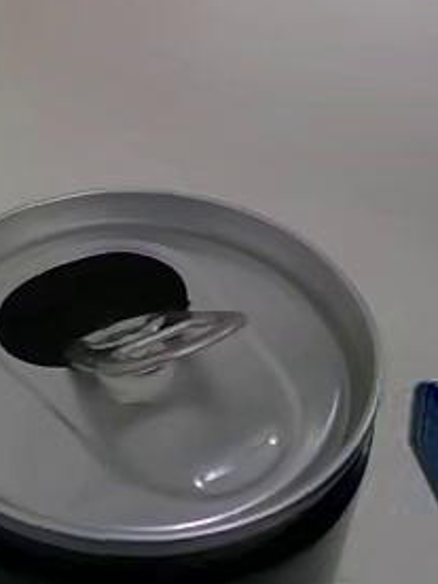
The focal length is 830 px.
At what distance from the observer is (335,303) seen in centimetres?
9.8

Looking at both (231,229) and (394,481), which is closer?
(231,229)

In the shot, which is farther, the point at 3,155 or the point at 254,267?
the point at 3,155

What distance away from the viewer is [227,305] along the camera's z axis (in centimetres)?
9.8

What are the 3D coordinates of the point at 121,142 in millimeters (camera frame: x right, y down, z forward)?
(-38, -58, 316)

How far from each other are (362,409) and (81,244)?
4.0 centimetres

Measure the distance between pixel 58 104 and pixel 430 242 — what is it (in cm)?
16.0

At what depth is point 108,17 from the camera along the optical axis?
0.408m

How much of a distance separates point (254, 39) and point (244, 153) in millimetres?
109

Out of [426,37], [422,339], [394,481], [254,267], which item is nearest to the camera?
[254,267]

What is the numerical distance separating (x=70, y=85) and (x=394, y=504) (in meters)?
0.229

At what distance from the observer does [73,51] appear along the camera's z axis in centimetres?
37.7

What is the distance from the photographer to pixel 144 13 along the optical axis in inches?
16.33

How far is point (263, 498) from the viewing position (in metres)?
0.080

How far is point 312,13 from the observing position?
424 mm

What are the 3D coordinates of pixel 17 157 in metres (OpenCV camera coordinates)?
(-0.076, -0.050, 0.304)

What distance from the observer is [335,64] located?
0.377 metres

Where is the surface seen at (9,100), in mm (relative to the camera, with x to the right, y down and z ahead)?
(-88, -80, 338)

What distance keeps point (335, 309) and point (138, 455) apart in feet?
0.095

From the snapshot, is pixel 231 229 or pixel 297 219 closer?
pixel 231 229

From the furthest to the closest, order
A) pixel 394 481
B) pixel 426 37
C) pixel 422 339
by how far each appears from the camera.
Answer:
pixel 426 37, pixel 422 339, pixel 394 481

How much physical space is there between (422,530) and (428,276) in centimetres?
9.0

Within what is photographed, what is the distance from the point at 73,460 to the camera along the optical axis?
0.268 feet
